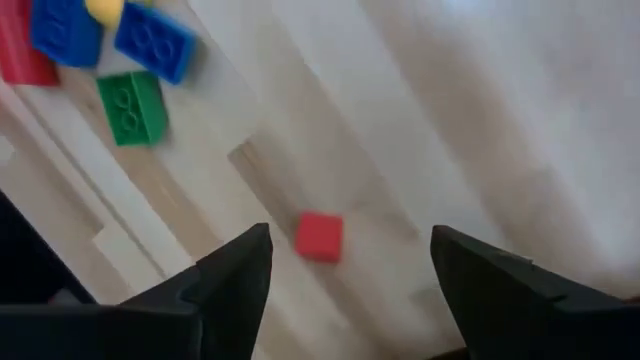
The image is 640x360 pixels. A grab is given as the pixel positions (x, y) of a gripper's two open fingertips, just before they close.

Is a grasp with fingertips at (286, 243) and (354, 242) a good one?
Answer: Yes

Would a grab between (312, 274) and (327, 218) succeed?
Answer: No

